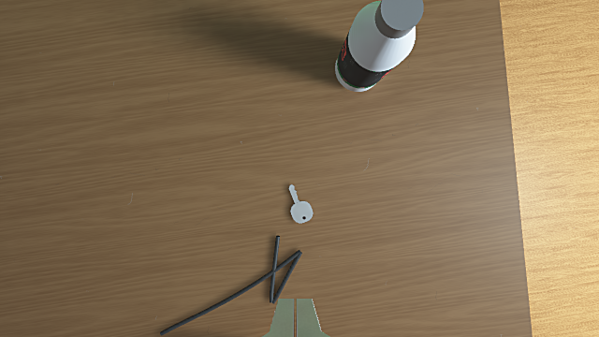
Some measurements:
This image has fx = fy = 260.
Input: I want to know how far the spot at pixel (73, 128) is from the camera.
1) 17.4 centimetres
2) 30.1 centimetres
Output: 2)
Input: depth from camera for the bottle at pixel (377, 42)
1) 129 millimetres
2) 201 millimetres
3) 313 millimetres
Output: 2)
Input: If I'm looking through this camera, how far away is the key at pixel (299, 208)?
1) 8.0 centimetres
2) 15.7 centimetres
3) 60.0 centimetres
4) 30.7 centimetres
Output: 4)
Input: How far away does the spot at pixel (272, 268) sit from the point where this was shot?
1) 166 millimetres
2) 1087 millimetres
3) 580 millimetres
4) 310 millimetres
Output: 4)
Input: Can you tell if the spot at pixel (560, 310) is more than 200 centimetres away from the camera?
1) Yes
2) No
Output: 2)
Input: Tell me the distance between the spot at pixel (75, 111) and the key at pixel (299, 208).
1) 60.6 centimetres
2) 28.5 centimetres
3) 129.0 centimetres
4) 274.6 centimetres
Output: 2)
